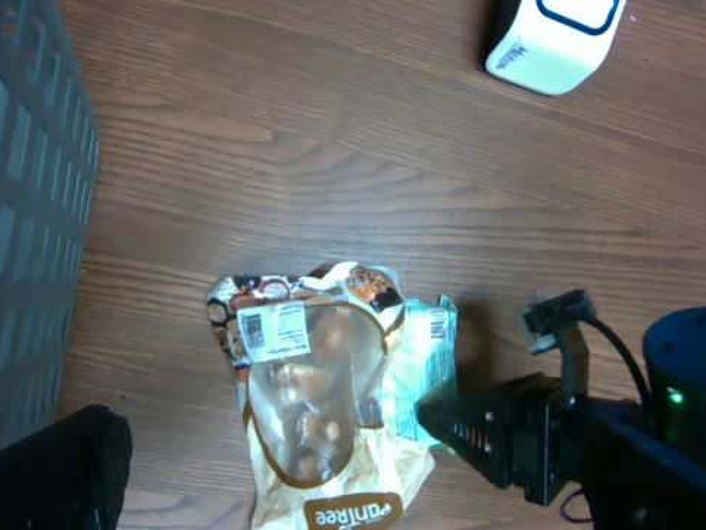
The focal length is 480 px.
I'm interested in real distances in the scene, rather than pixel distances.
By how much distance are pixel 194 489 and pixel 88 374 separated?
0.11 m

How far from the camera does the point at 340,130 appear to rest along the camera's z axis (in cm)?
39.7

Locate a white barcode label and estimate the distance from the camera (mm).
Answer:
(272, 331), 340 mm

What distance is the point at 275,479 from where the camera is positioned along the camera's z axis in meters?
0.36

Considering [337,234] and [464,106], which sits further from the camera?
[464,106]

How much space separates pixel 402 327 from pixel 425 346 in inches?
1.04

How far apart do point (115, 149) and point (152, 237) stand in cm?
7.1

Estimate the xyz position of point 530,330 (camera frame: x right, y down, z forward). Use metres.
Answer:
(0.121, 0.045, 0.327)

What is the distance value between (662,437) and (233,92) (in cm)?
36.6

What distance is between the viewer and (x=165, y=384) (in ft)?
1.14

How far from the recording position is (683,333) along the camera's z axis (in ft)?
0.80

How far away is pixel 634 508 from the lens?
3.15 inches

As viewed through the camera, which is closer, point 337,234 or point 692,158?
point 337,234

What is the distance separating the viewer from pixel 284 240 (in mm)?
378

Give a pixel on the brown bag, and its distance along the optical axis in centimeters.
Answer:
[312,398], 37.2 centimeters

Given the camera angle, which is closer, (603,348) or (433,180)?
(433,180)

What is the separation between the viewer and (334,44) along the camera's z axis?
402mm

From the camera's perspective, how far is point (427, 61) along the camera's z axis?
0.42m

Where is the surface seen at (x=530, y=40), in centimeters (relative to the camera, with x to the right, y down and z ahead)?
(14.4, -18.2, 38.6)
